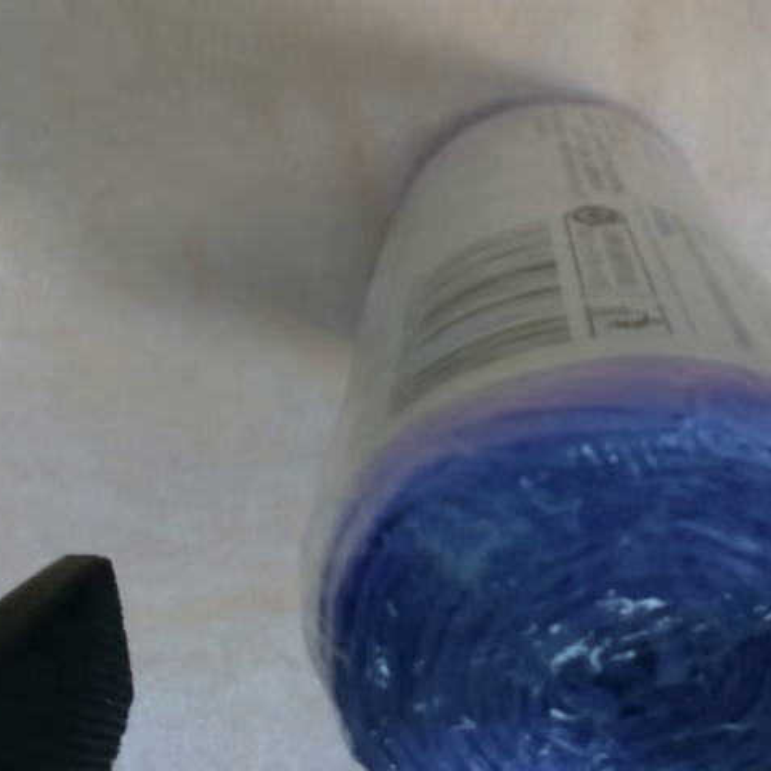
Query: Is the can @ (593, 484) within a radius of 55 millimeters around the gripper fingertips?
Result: yes
